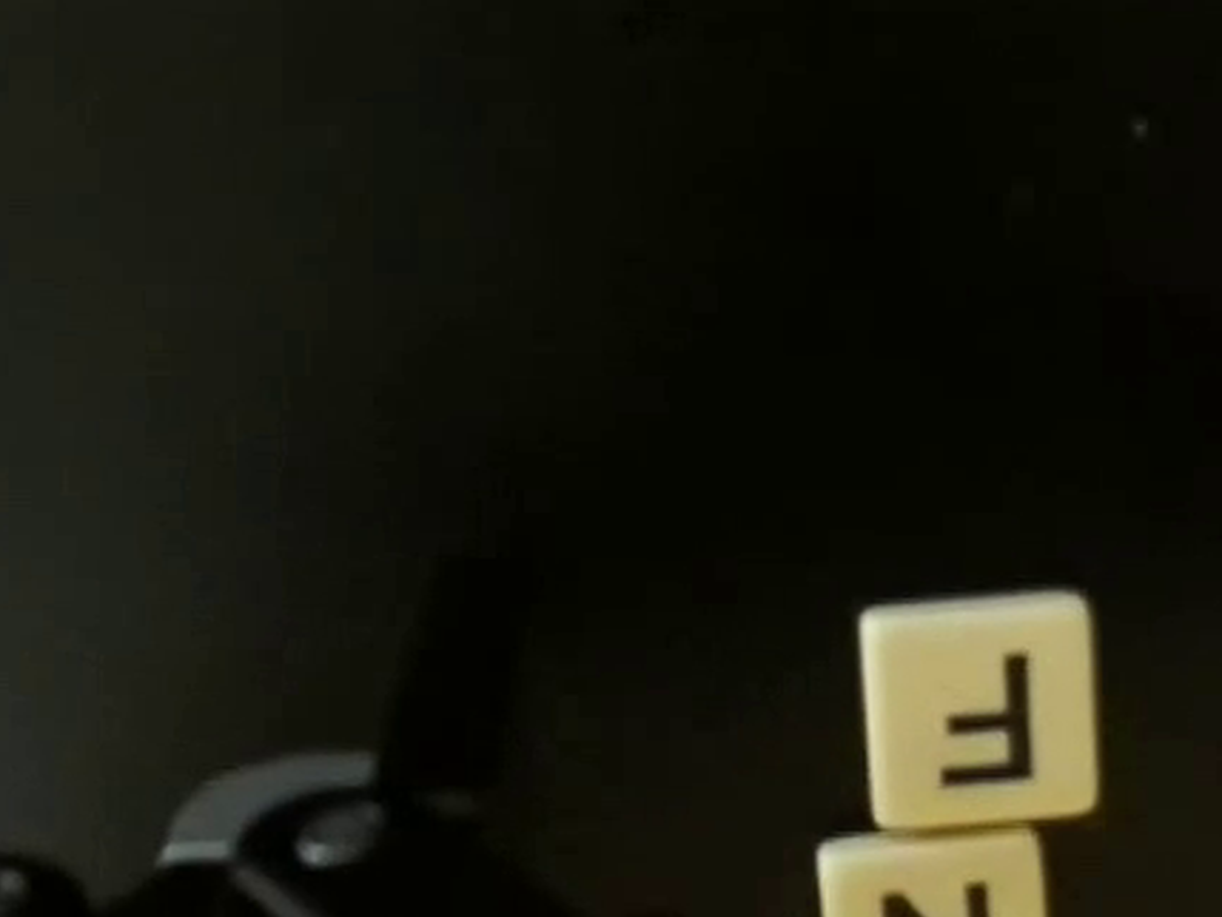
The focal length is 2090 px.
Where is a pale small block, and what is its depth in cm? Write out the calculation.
Pixel: (978, 670)
Endpoints: (864, 719), (1094, 704)
Size in the image = √((1094 - 864)² + (719 - 704)²) = 230 px
Actual size ≈ 2.0 cm
Distance = focal length · actual size / size in the image = 2090 · 2.0 / 230 = 18.2 cm
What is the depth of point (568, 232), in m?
0.168
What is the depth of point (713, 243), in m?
0.169
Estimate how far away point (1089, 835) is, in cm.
18.1
